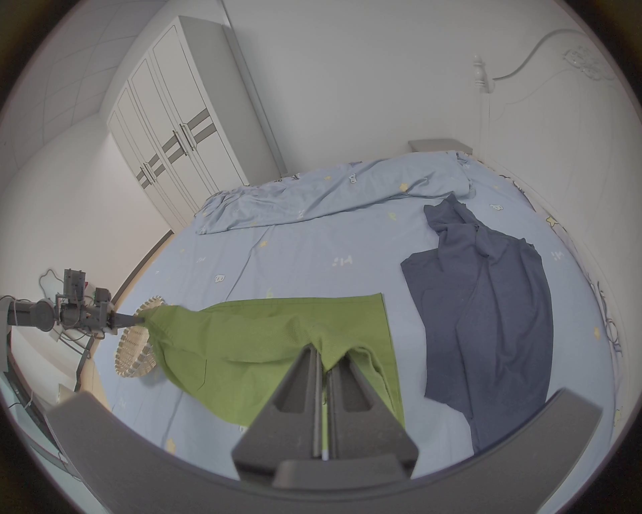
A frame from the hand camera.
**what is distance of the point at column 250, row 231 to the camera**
about 69.6 cm

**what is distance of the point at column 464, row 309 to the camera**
about 24.7 cm

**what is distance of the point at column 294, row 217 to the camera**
about 64.0 cm

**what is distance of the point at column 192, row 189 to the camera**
about 131.6 cm

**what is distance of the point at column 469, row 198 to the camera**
about 46.1 cm

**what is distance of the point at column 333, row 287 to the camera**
about 38.3 cm

